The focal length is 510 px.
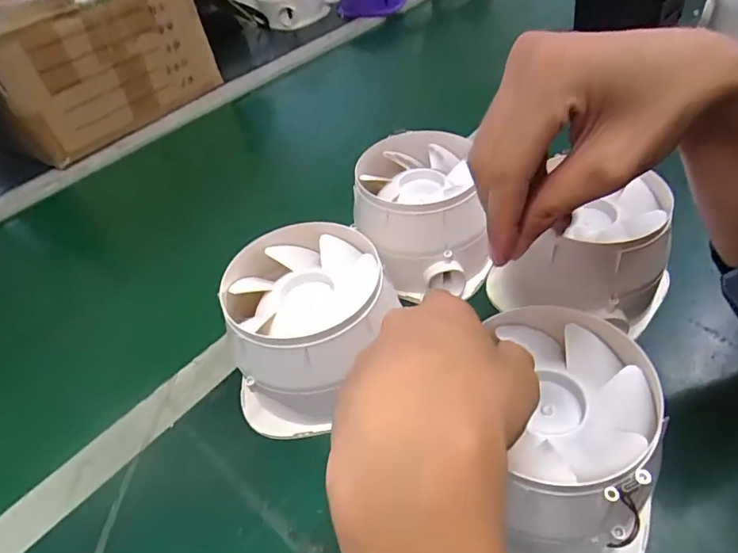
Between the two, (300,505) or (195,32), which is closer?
(300,505)

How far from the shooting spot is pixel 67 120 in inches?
27.10

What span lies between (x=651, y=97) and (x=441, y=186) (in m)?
0.255

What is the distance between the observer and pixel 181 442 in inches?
15.46

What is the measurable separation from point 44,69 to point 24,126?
0.247ft

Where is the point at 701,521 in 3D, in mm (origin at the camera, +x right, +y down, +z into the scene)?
(211, 156, 303)

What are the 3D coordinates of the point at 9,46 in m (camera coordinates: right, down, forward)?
(-0.406, -0.262, 0.616)

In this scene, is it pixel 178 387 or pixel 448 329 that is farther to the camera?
pixel 178 387

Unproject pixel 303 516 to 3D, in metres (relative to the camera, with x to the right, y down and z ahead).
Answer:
(-0.042, 0.158, 0.339)

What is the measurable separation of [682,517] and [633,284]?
0.158 metres

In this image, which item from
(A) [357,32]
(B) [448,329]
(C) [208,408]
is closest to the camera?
(B) [448,329]

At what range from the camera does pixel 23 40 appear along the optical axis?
620 millimetres

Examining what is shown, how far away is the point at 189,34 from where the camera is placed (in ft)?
2.476

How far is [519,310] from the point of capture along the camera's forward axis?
308 mm

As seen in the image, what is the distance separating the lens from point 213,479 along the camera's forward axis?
1.198 ft

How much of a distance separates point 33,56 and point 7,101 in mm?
62

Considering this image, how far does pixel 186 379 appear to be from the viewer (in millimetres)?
434

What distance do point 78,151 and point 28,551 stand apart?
520 mm

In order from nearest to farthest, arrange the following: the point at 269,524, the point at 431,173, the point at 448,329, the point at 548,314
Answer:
1. the point at 448,329
2. the point at 548,314
3. the point at 269,524
4. the point at 431,173

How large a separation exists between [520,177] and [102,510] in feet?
1.170

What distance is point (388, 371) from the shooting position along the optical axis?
0.576 ft

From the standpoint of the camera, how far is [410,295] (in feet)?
1.493
